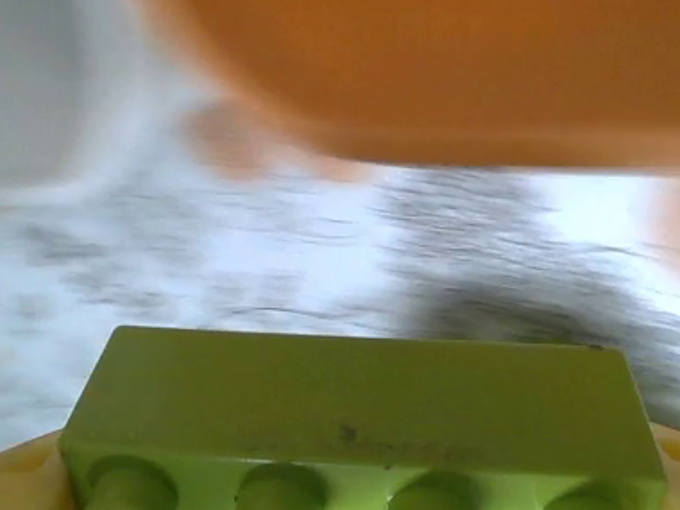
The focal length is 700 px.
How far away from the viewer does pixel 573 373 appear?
0.275 feet

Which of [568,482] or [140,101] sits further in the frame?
[140,101]

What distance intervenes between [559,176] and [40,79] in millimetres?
202

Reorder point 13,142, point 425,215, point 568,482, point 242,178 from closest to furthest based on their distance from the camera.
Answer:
point 568,482, point 425,215, point 242,178, point 13,142

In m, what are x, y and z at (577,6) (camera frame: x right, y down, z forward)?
(0.045, -0.048, 0.129)

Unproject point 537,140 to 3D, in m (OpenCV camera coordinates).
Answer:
(0.027, -0.016, 0.093)

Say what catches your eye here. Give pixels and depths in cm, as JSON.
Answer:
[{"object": "lime green lego", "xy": [367, 455], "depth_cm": 7.5}]

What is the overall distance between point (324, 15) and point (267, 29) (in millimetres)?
13

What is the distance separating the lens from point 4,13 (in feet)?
0.842

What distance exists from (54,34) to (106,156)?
0.155 feet

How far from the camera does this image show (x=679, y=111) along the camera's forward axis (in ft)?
0.291

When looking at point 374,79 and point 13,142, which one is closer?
point 374,79

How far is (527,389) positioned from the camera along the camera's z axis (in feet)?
0.269

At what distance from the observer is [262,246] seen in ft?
0.756

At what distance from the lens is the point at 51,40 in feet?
0.809

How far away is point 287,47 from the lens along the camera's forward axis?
11.7 centimetres

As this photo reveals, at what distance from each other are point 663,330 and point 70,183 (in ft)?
0.744

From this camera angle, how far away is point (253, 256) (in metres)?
0.236
